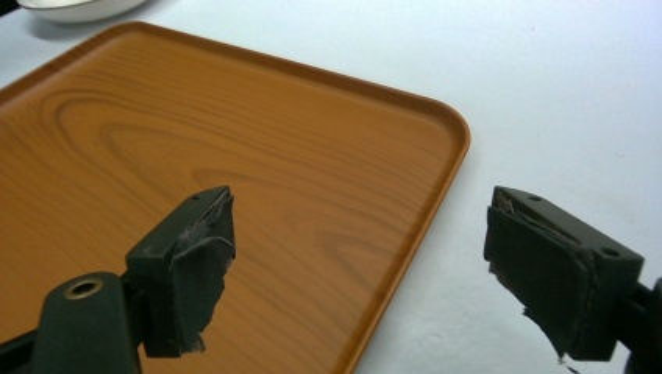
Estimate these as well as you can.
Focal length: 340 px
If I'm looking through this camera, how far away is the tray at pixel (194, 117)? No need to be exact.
10 inches

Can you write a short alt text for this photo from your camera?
A robot gripper's two worn dark fingers are open above a brown wood-grain tray on a white surface.

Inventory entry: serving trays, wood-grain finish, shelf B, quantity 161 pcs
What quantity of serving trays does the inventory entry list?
161 pcs

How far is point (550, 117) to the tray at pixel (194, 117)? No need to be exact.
10 inches

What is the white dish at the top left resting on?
The white surface

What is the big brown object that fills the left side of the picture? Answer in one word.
Tray

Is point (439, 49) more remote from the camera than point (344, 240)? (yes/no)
yes

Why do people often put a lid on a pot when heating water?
A lid traps heat and steam, so the water boils sooner and uses less energy.

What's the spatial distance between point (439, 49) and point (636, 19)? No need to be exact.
6 inches

